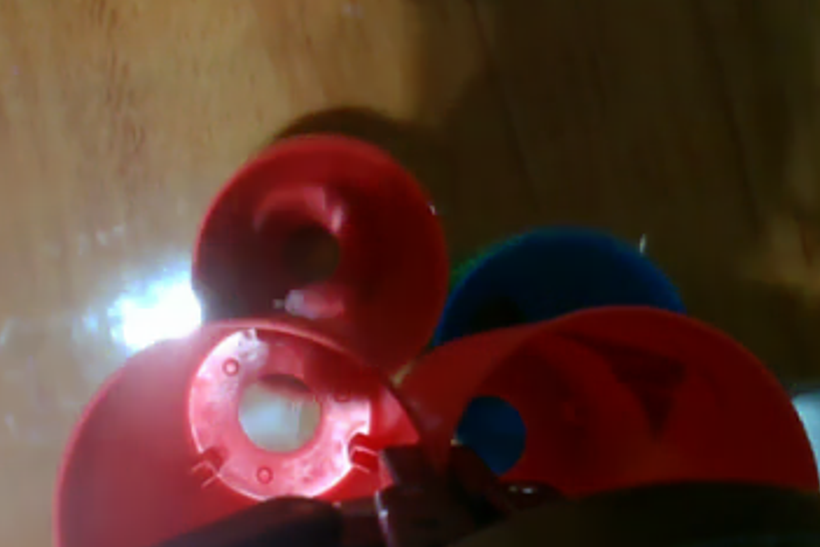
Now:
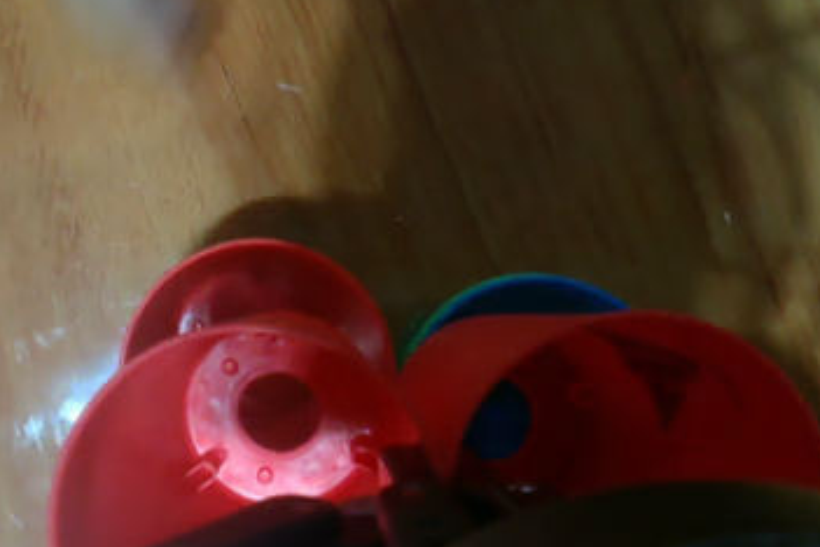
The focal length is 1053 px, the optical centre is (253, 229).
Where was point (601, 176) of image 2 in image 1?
[648, 118]
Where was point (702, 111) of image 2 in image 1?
[754, 60]
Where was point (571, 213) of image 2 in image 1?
[615, 152]
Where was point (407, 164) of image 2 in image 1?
[461, 94]
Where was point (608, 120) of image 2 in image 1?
[661, 63]
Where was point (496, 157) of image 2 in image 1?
[548, 93]
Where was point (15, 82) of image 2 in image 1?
out of view
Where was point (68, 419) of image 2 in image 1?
[124, 311]
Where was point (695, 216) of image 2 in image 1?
[736, 162]
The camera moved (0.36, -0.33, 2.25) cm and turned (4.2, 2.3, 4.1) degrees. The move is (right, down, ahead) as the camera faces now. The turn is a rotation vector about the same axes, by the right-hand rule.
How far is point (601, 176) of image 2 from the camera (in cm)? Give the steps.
Match in image 1: (648, 118)
Lens distortion: small
With the camera's turn undone = (648, 118) rotated by (-4.2, -2.3, -4.1) degrees = (592, 171)
Parallax in x = 592 - 601 = -9 px, too small to triangulate
Depth ≈ 39.6 cm
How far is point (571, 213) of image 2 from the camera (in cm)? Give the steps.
Match in image 1: (615, 152)
Lens distortion: small
With the camera's turn undone = (615, 152) rotated by (-4.2, -2.3, -4.1) degrees = (564, 206)
Parallax in x = 564 - 571 = -7 px, too small to triangulate
Depth ≈ 39.5 cm
